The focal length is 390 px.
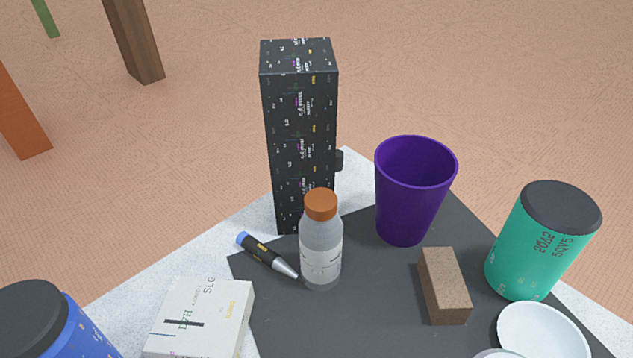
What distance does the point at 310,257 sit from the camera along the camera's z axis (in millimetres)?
374

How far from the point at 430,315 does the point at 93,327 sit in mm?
299

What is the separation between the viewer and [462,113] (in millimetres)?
1834

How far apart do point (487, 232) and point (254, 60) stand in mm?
2001

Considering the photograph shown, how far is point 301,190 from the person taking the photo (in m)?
0.418

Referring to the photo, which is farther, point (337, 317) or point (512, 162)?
point (512, 162)

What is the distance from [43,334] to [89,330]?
0.148 ft

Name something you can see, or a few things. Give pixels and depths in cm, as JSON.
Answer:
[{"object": "can", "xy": [540, 239], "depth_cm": 33.5}, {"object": "marker", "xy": [266, 254], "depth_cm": 42.7}, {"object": "box", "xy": [443, 286], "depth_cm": 37.6}]

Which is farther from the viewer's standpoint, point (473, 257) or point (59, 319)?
point (473, 257)

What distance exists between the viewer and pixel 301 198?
0.426 meters

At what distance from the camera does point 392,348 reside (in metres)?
0.369

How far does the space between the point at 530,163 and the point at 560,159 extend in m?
0.139

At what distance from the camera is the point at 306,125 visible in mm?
359

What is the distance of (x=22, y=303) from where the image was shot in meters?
0.251

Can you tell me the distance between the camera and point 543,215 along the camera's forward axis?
328 mm

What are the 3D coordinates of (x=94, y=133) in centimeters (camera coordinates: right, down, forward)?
(-99.7, -20.3, 173.7)

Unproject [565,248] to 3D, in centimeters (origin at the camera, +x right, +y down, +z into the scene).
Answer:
(21.3, 6.0, 33.1)

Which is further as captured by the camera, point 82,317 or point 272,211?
point 272,211
